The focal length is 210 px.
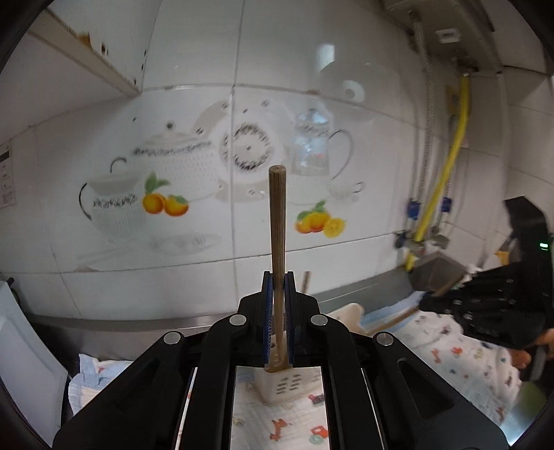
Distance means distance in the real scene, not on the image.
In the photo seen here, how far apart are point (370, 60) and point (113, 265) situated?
55.7cm

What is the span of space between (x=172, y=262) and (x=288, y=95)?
0.973 feet

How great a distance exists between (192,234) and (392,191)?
387 mm

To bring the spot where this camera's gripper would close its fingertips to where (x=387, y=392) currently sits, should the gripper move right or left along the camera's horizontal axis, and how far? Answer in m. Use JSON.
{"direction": "right", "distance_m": 0.033}

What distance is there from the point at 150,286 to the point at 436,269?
0.788m

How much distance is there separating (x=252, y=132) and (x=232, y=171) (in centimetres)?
6.0

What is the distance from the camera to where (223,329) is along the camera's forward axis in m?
0.072

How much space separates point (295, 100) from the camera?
0.268 m

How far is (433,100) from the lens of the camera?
0.361 metres

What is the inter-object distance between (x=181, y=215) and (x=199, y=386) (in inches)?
10.18

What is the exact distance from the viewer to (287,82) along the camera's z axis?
255mm

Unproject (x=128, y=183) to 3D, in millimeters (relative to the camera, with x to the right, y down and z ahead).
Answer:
(-198, -53, 226)

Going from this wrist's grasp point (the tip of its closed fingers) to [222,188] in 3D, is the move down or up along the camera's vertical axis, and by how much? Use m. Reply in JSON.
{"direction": "up", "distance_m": 0.082}

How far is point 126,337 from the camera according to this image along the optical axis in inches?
10.55

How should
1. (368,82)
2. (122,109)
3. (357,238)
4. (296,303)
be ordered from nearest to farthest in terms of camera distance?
1. (296,303)
2. (122,109)
3. (368,82)
4. (357,238)

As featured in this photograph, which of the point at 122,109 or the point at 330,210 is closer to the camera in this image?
the point at 122,109

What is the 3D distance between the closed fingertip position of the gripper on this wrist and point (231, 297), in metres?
0.250

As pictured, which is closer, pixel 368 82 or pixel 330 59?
pixel 330 59

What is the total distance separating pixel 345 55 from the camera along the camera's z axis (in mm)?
263

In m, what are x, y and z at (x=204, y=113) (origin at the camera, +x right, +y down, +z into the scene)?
(-0.096, -0.141, 0.234)

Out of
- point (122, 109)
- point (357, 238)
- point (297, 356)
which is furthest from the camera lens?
point (357, 238)

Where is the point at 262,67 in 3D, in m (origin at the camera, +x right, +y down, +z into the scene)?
(-0.022, -0.215, 0.234)

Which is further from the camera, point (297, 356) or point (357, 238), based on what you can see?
point (357, 238)

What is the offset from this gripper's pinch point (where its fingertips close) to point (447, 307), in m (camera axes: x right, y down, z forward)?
(0.168, 0.048, 0.021)

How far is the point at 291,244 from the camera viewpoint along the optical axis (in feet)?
1.152

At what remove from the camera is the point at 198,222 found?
0.282 metres

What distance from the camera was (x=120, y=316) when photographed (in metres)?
0.280
